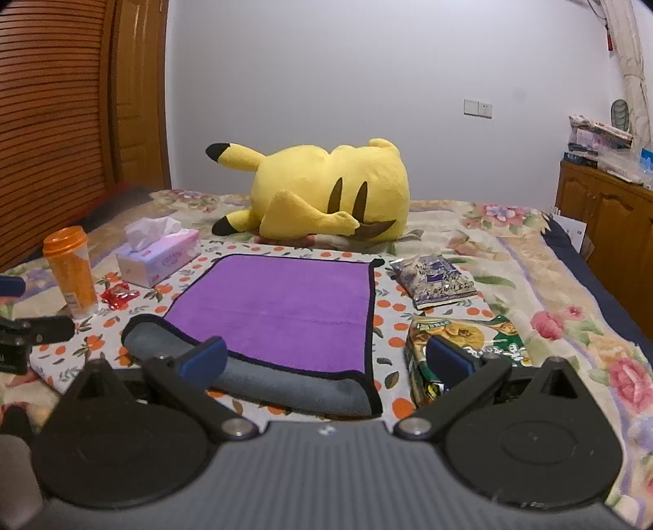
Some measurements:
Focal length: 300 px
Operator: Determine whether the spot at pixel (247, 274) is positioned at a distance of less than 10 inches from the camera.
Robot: Nope.
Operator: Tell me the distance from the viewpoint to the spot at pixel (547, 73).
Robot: 44.0 inches.
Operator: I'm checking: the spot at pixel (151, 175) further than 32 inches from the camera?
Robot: Yep.
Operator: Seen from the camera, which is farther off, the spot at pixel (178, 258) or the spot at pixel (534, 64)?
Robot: The spot at pixel (534, 64).
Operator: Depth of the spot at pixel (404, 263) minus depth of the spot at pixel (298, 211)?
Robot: -4.2 inches.
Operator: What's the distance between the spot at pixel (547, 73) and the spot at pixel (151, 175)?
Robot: 99.1 inches.
